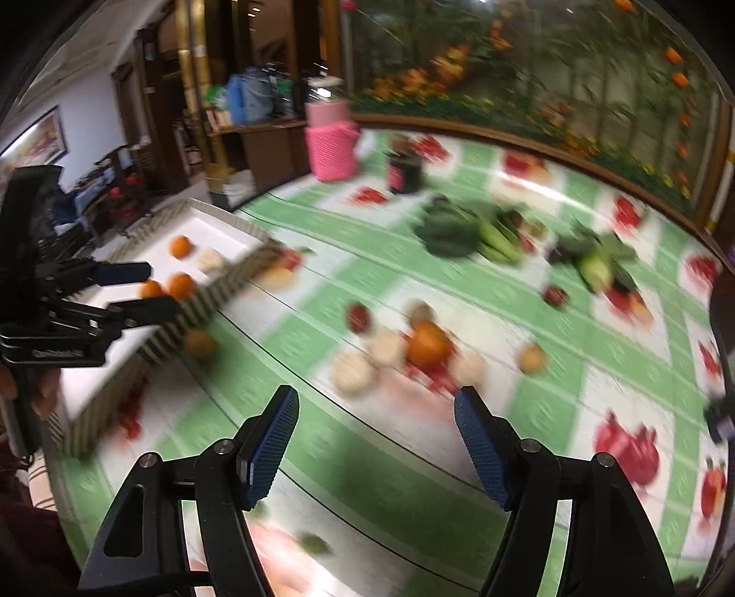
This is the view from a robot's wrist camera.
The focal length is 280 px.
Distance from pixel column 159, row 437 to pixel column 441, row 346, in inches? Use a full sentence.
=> From pixel column 441, row 346 to pixel column 159, row 437 it is 9.1 inches.
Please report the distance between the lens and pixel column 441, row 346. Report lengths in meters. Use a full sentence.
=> The camera sees pixel column 441, row 346 at a depth of 0.187 meters.
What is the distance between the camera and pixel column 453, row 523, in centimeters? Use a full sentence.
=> The range from the camera to pixel column 453, row 523 is 13.0 centimeters.
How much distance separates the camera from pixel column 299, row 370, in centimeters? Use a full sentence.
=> The z-distance from the camera to pixel column 299, row 370 is 20.7 centimeters.
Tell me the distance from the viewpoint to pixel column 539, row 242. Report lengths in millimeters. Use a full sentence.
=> From where the picture was taken, pixel column 539, row 242 is about 317 millimeters away.
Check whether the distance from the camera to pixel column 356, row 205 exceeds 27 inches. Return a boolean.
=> False
